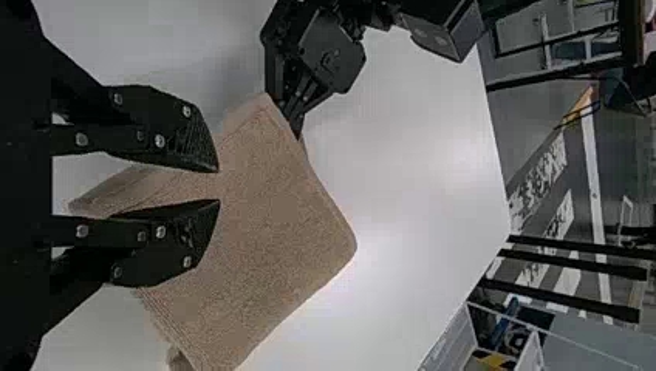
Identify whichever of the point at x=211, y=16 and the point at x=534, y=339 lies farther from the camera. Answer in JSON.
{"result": "point at x=534, y=339"}

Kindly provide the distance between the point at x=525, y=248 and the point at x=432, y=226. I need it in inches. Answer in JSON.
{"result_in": 119.5}

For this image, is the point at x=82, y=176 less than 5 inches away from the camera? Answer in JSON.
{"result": false}

